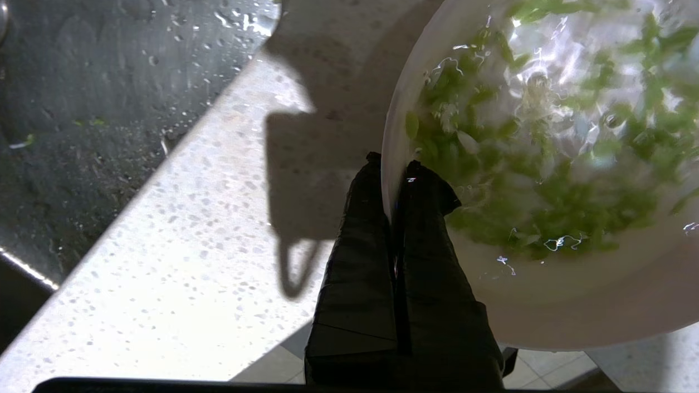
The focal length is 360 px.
the depth at the speckled bench at pixel (180, 228)?
6.0in
How far is it from point (448, 72) over to the speckled bench at pixel (180, 228)?
4.9in
Camera-wise, point (166, 231) or point (448, 72), which is closer?
Point (448, 72)
Now find how far point (478, 113) is from point (566, 183).
1.9in
